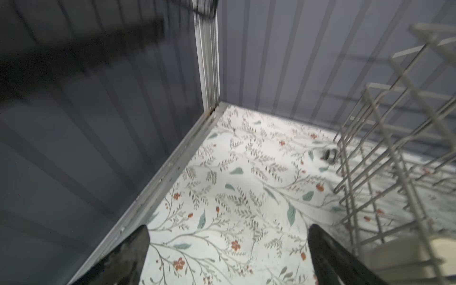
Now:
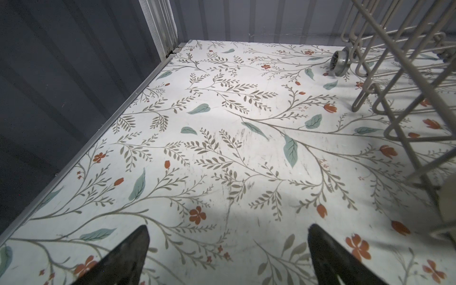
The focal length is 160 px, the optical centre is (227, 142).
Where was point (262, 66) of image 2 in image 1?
[279, 142]
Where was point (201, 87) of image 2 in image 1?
[237, 152]
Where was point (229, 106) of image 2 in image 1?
[256, 173]
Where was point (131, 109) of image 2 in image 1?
[193, 162]
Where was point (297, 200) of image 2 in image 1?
[291, 247]
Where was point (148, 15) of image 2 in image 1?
[203, 85]
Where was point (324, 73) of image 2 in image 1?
[321, 157]
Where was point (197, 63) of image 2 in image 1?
[234, 129]
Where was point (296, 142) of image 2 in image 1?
[295, 209]
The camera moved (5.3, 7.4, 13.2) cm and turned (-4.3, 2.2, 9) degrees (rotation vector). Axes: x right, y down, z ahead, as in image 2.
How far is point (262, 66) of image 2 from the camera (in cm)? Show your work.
Same point in image 1: (279, 142)
Lens distortion: small, but non-square pixels can throw off triangulation
Depth ≈ 28.1 cm
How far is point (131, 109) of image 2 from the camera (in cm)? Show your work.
Same point in image 1: (193, 162)
Lens distortion: small
With the camera's turn undone = (193, 162) rotated by (4.3, -2.2, -9) degrees = (189, 156)
Disparity in x = 189 - 131 = 58 px
Pixels from centre = 189 - 227 = -38 px
Depth = (focal length × move right - pixels from centre × move ahead) / disparity = (160 × 5.3 - (-38) × 13.2) / 58 = (848 - (-501.6)) / 58 = 1349.6 / 58 = 23.3 cm
